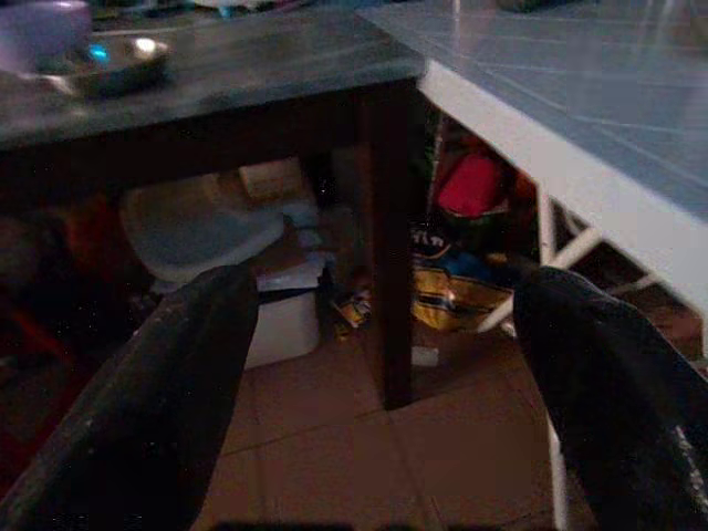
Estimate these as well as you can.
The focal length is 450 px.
point (x=337, y=115) camera depth = 478 millimetres
distant one of point (x=582, y=116), point (x=37, y=237) = point (x=37, y=237)
nearer of point (x=638, y=408) and point (x=131, y=110) = point (x=638, y=408)
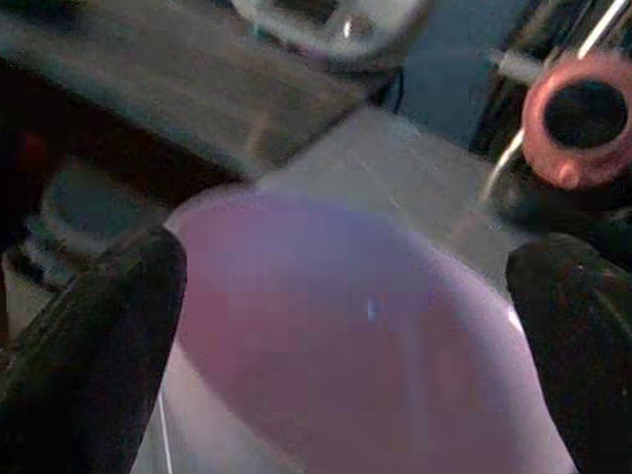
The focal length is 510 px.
point (x=230, y=87) camera depth = 477 millimetres
distant one of point (x=390, y=333), point (x=297, y=172) = point (x=297, y=172)
nearer of point (x=39, y=30) and point (x=473, y=96) = point (x=39, y=30)
